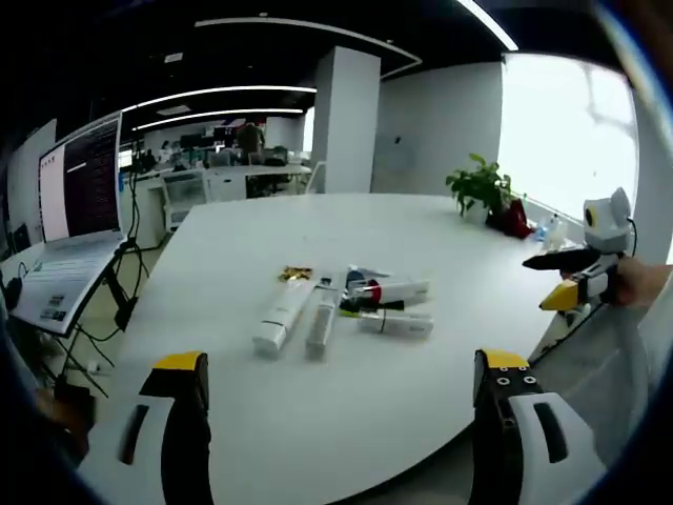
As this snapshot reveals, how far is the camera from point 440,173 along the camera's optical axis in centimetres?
277.4

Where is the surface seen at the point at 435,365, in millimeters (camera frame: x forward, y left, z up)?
(274, -138, -164)

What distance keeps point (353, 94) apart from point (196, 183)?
2.288 metres

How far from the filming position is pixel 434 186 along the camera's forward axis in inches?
114.60

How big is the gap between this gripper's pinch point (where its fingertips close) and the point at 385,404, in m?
0.175

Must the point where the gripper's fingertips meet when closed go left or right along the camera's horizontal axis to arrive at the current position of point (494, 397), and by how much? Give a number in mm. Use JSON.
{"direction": "right", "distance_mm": 61}

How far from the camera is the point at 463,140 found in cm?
231.0

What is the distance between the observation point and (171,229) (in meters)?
1.586

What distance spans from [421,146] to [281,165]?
2.081 metres

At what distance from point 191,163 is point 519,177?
6.189 m

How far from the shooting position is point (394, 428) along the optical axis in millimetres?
190

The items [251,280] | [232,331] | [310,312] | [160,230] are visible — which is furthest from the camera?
[160,230]

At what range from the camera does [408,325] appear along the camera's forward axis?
0.324 m

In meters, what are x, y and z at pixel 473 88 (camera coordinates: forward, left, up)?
(1.892, -1.702, 2.100)

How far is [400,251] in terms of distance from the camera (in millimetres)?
611

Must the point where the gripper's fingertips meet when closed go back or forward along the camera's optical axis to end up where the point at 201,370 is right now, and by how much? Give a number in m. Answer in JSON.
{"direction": "back", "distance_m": 0.044}

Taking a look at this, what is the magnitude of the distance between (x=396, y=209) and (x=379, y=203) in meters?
0.130

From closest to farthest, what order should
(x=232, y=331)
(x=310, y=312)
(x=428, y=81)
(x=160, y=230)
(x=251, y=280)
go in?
(x=232, y=331) < (x=310, y=312) < (x=251, y=280) < (x=160, y=230) < (x=428, y=81)

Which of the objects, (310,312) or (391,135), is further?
(391,135)

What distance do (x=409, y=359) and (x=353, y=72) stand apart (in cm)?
328.1

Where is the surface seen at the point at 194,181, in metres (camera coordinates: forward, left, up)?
(1.496, 1.222, 0.592)

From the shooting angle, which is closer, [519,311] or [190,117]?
[519,311]

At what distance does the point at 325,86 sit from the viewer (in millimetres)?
2453

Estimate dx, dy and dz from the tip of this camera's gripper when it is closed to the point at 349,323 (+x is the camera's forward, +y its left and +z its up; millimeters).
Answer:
(229, -17, -65)

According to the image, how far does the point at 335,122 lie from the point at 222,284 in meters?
2.804

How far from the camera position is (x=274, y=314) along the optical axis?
31.7 cm

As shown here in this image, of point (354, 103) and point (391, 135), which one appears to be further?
point (391, 135)
